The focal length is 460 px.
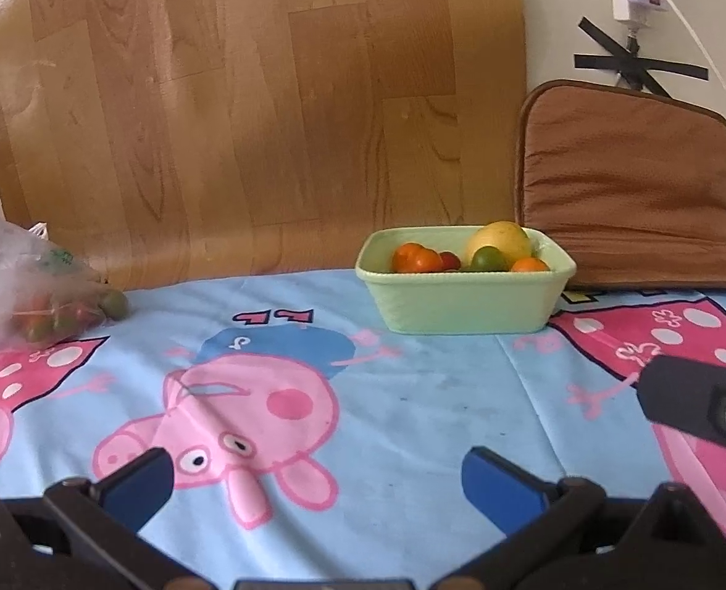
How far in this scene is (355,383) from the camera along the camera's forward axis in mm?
299

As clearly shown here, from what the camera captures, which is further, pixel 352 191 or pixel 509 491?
pixel 352 191

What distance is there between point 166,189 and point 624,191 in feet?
1.950

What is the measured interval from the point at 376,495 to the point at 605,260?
40.2cm

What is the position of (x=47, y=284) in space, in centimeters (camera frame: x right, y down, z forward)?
(-33.1, -2.0, 40.6)

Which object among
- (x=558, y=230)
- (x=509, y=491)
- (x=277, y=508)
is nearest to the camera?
(x=509, y=491)

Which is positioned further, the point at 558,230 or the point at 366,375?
the point at 558,230

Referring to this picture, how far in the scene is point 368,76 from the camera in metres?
0.486

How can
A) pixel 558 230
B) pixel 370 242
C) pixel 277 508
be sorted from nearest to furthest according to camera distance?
pixel 277 508
pixel 370 242
pixel 558 230

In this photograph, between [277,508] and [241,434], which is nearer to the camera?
[277,508]

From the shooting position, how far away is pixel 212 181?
54.9 cm

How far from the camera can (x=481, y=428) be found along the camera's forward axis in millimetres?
246

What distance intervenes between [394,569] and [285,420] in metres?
0.124

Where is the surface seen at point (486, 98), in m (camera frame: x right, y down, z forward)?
(0.148, -0.235, 0.500)

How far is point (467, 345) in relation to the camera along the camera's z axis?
334 millimetres

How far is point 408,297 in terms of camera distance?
33.6cm

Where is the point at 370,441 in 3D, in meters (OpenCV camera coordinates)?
(0.005, 0.080, 0.245)

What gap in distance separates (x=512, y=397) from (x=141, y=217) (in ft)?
1.714

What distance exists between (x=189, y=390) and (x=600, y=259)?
17.65 inches

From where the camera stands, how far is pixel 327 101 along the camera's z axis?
0.502 meters

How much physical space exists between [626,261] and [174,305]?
20.00 inches

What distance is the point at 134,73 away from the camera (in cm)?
48.6

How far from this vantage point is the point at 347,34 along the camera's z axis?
1.521 ft
